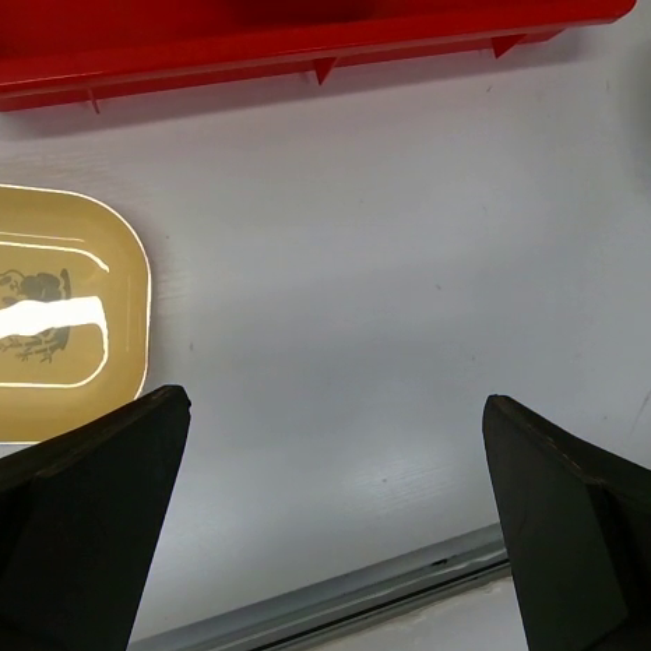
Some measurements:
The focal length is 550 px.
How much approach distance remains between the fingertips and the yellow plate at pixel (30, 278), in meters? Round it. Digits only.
0.15
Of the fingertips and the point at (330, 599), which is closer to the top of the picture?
The fingertips
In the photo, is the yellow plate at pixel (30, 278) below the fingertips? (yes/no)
No
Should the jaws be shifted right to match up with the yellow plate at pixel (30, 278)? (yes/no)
No
